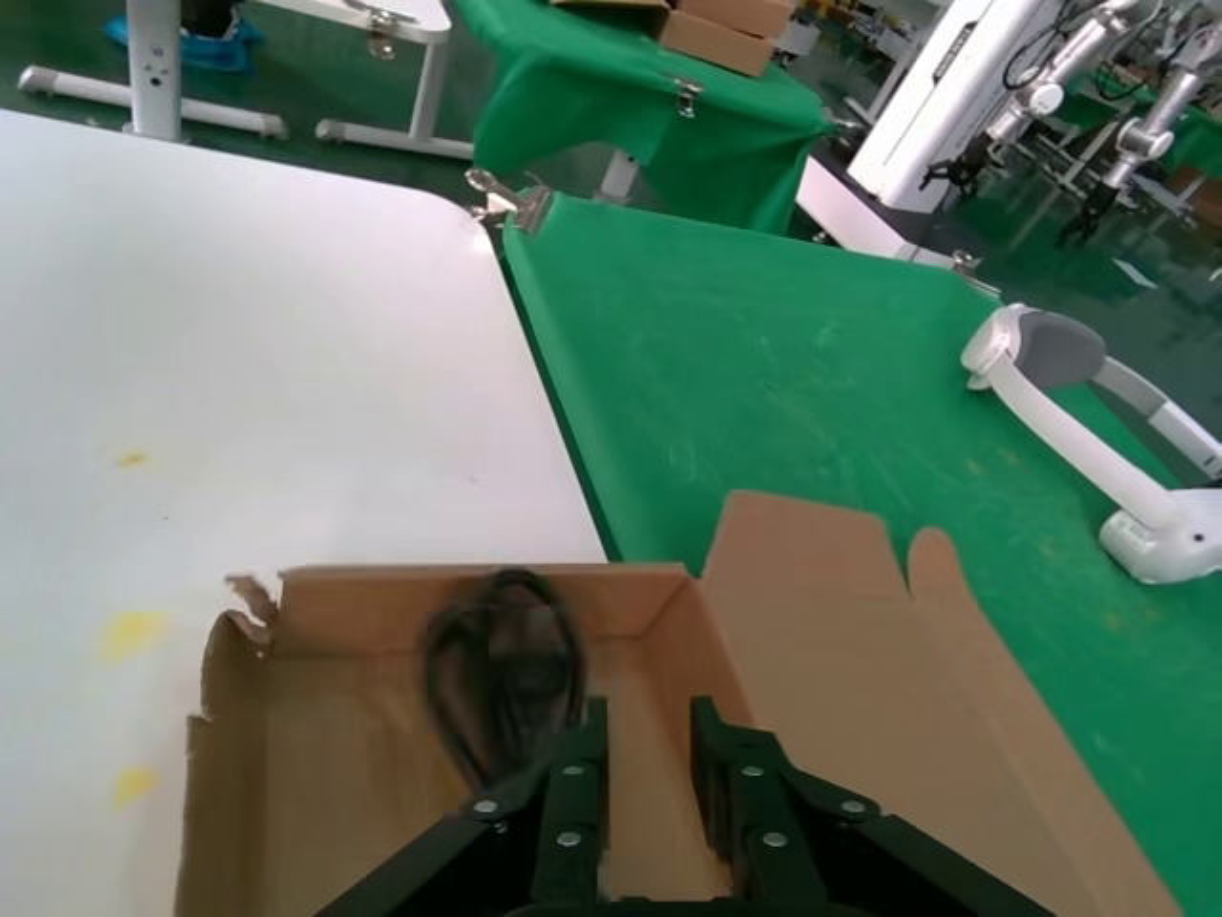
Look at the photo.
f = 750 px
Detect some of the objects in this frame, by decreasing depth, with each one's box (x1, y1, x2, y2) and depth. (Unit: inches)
1. green tablecloth: [454, 0, 831, 233], 45.6 in
2. brown cardboard box: [659, 10, 773, 76], 44.6 in
3. metal clamp: [674, 76, 705, 118], 42.0 in
4. metal clamp: [466, 168, 554, 235], 23.3 in
5. green tablecloth: [504, 199, 1222, 913], 20.5 in
6. white headset: [962, 304, 1222, 585], 19.8 in
7. black coiled cable: [422, 567, 586, 791], 11.5 in
8. open cardboard box: [176, 493, 1178, 917], 10.9 in

